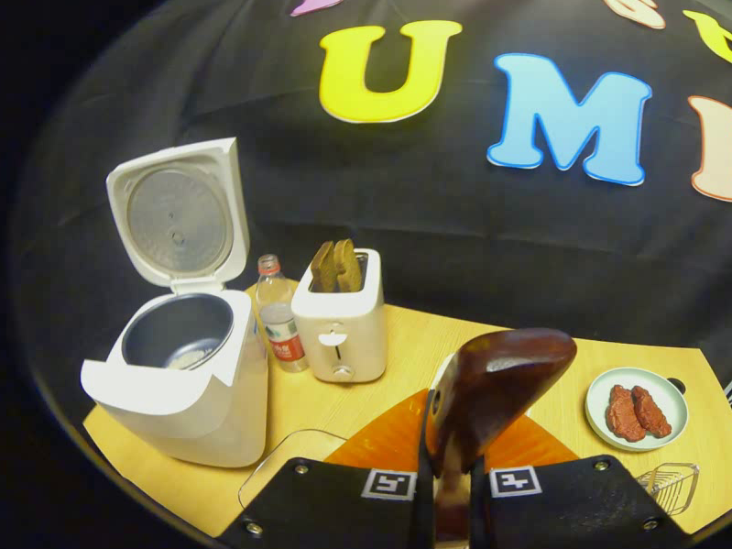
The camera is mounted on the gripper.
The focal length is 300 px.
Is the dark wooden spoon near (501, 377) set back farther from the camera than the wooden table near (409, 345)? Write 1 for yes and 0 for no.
0
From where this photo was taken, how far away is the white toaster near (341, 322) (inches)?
14.3 inches
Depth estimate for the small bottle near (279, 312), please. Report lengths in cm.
40.6 centimetres
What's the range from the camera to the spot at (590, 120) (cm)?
37.8 centimetres
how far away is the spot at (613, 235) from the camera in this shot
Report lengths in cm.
44.6 centimetres
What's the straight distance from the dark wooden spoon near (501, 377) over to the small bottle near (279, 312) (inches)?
15.1 inches
